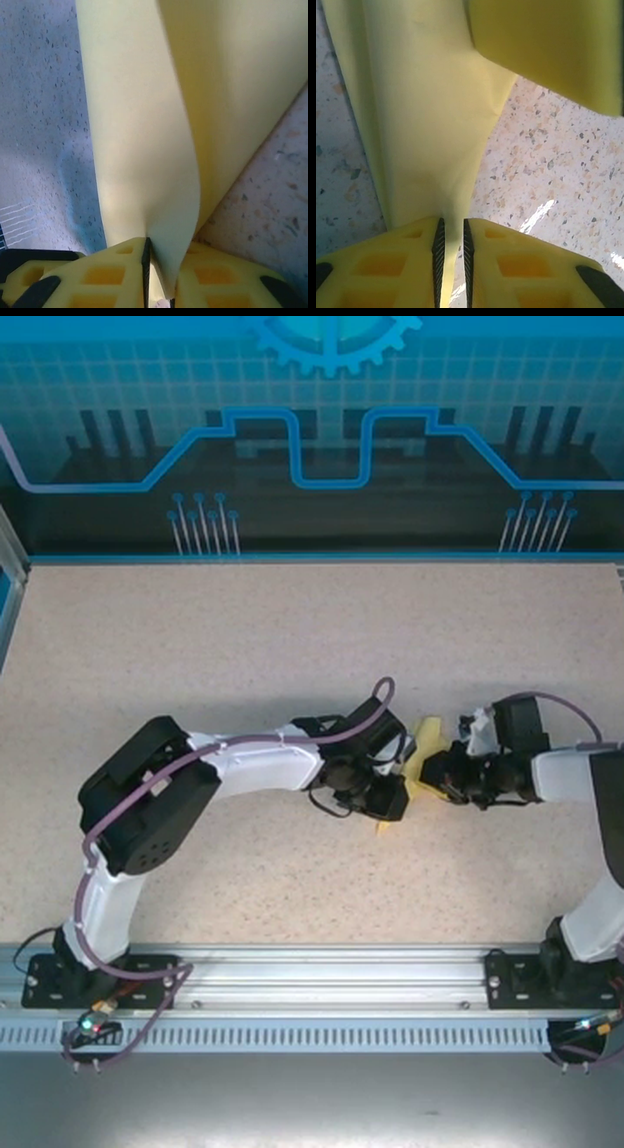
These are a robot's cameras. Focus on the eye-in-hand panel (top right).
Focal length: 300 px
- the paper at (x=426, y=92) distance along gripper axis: 1 centimetre
